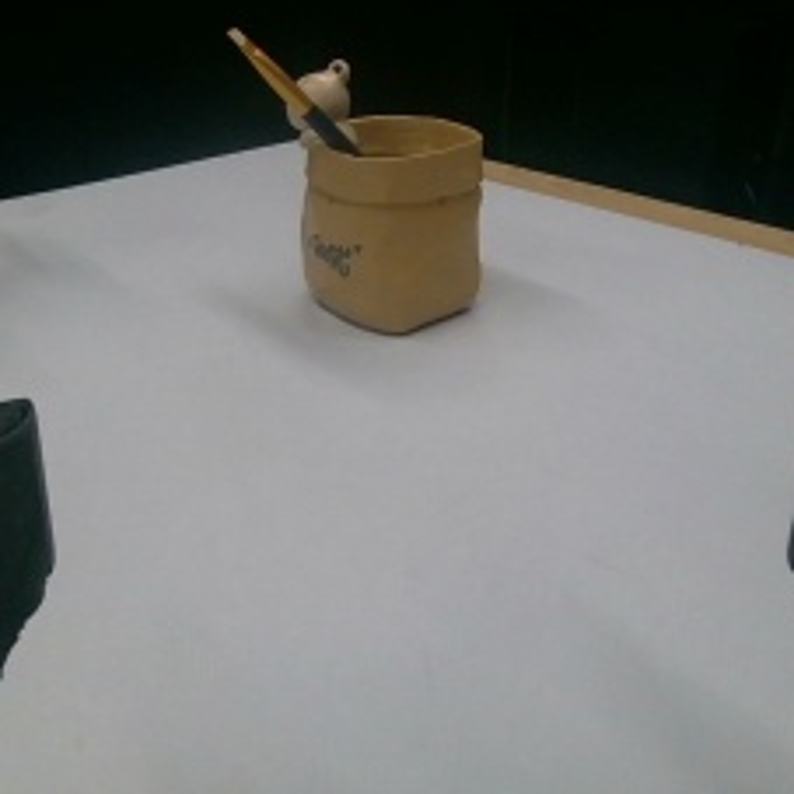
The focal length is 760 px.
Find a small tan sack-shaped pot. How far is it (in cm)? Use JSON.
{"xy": [393, 197], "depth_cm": 29.8}
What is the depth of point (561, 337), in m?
0.32
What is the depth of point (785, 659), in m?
0.17
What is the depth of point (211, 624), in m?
0.19
